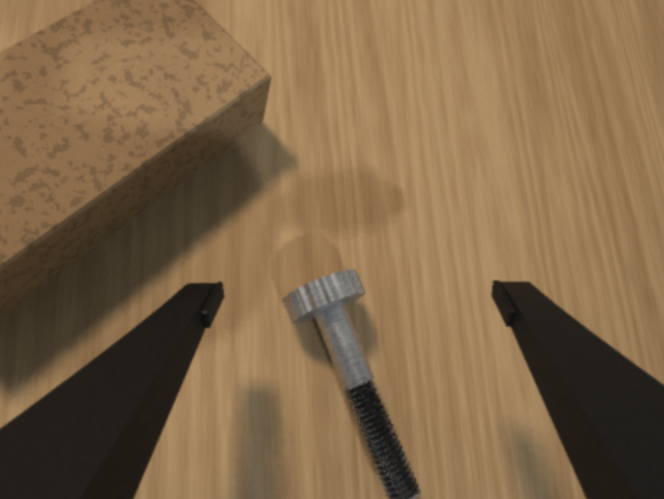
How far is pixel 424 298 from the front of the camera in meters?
0.181

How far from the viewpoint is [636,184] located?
0.218 metres

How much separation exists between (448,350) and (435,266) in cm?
2.9

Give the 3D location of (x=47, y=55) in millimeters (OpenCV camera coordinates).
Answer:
(-77, -53, 150)

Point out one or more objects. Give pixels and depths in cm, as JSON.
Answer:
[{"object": "box", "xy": [72, 142], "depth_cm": 14.4}, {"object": "bolt", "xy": [355, 375], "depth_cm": 15.1}]

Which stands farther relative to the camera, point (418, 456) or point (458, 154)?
point (458, 154)

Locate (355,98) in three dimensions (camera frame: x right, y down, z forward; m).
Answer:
(0.009, -0.056, 0.200)

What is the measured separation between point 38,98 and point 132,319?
2.55 inches

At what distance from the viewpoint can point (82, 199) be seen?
140 mm

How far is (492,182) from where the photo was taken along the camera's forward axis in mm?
203

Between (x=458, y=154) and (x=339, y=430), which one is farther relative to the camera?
(x=458, y=154)

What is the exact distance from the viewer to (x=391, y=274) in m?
0.181

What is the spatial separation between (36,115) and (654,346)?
216 mm

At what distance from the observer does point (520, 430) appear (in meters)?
0.174

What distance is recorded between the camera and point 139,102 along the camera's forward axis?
15.2 centimetres

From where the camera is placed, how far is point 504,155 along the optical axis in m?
0.208

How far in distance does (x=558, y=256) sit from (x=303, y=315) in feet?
0.345
